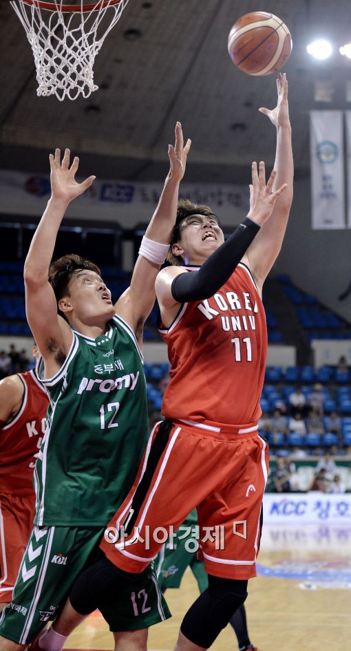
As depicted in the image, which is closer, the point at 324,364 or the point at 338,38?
the point at 338,38

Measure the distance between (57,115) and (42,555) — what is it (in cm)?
1674

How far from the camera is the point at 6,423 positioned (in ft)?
13.0

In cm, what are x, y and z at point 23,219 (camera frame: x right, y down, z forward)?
(-461, -321, 2197)

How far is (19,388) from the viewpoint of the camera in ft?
13.1

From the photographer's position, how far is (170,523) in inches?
115

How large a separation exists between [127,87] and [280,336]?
7.98m

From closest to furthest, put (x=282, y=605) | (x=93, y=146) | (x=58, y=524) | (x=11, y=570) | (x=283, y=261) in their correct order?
(x=58, y=524) < (x=11, y=570) < (x=282, y=605) < (x=93, y=146) < (x=283, y=261)

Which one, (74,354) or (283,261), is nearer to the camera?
(74,354)

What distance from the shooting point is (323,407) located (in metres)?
17.3

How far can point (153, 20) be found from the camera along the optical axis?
51.7ft

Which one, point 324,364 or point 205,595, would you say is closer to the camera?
point 205,595

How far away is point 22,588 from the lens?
2.91 meters

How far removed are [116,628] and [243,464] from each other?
849mm

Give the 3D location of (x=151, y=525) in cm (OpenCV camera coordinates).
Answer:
(-10, 80, 290)

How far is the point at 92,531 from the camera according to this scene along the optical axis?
3.02 meters

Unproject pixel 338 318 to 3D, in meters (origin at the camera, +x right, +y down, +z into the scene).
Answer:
(5.02, -0.22, 22.30)

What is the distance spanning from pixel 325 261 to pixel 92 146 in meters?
8.26

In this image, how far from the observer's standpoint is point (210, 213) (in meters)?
3.50

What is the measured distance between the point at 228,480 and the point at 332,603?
3.60 m

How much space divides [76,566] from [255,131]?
18324 mm

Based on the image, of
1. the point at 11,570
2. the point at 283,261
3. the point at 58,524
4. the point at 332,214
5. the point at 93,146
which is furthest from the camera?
the point at 283,261

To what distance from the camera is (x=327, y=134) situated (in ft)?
51.0
